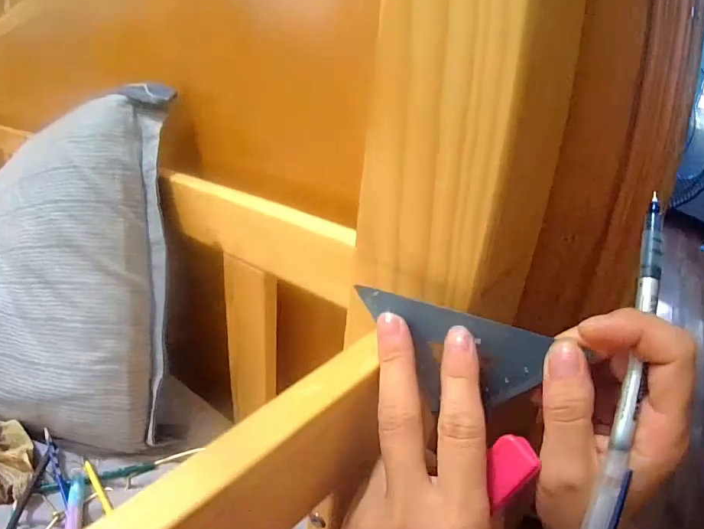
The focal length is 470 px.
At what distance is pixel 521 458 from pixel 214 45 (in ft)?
1.552

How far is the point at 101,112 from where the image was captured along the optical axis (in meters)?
0.438

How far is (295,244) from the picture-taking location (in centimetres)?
38.5

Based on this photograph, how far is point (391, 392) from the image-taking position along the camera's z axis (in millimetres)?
192

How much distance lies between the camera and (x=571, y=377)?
0.170 metres

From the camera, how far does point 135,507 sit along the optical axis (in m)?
0.125

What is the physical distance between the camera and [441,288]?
219 millimetres

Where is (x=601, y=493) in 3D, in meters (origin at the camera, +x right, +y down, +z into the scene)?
(0.097, 0.084, 0.146)

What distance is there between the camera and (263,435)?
0.164 metres

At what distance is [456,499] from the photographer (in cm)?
16.1

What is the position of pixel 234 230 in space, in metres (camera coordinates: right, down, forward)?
(-0.107, -0.032, 0.424)

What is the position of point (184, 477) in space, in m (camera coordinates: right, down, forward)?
(-0.057, 0.070, 0.140)

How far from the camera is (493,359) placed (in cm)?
20.0
